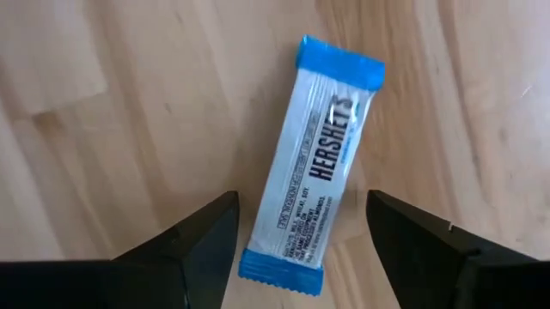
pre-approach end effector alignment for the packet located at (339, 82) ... Right: 10 mm; up: 45 mm.
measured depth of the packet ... 97 mm.
